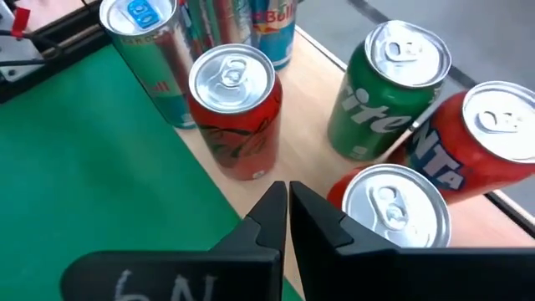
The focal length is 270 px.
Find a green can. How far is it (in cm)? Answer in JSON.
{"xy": [399, 62], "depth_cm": 17.5}
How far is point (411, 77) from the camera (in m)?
0.172
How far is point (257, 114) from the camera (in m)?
0.170
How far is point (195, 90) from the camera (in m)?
0.170
